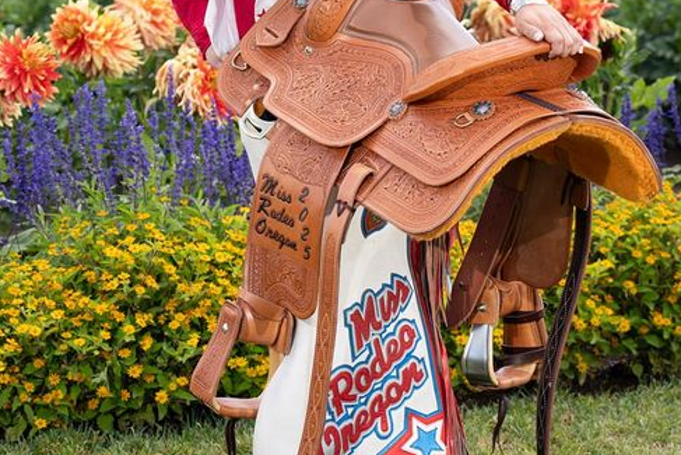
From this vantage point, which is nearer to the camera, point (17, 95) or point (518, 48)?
point (518, 48)

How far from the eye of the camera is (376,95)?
11.2ft

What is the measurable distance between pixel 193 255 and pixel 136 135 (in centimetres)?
60

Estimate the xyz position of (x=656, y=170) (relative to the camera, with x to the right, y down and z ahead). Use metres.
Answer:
(0.60, -0.11, 3.50)

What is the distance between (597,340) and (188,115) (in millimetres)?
1456

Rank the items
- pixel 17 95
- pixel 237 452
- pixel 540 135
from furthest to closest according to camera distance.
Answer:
pixel 17 95 > pixel 237 452 > pixel 540 135

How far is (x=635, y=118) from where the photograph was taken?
6085mm

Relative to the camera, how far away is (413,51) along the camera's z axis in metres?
3.45

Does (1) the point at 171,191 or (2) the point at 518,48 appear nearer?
(2) the point at 518,48

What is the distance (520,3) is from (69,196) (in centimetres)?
213

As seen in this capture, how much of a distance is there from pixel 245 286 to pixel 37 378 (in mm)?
1096

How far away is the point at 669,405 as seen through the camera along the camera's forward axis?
189 inches

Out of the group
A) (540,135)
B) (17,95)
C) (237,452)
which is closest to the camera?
(540,135)

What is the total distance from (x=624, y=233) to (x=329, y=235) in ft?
5.85

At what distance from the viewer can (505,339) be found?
3.76m

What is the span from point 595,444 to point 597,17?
1499 mm

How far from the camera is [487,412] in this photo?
482 cm

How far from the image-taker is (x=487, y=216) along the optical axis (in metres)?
3.74

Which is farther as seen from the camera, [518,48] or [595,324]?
[595,324]

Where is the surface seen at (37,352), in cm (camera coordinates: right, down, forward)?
(-74, 30, 453)

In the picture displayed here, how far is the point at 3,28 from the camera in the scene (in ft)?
21.4

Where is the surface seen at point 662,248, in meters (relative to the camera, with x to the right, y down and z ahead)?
(0.87, 0.06, 5.01)

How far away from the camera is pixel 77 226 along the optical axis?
475 centimetres
